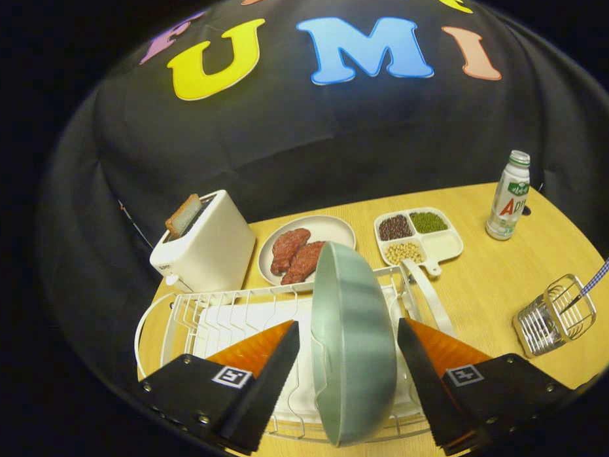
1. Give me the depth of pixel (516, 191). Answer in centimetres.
21.6 centimetres
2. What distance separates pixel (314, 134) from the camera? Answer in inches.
20.8 inches
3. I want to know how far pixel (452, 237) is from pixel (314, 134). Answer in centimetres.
44.6 centimetres
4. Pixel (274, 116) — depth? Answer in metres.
0.498 metres
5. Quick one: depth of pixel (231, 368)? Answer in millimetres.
72 millimetres
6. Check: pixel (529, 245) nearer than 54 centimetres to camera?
yep
